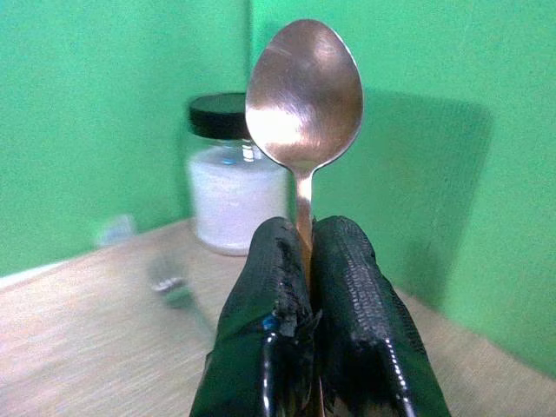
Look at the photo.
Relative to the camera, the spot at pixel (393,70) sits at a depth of 27.7cm.
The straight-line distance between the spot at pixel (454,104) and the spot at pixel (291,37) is 17.5cm.
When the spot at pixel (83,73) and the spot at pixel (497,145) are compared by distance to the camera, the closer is the spot at pixel (497,145).
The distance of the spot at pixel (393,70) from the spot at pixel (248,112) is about 20.0cm.
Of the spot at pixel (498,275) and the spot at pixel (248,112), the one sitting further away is the spot at pixel (498,275).
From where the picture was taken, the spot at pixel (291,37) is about 12.3cm away.
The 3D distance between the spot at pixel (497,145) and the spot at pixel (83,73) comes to 35.5cm.
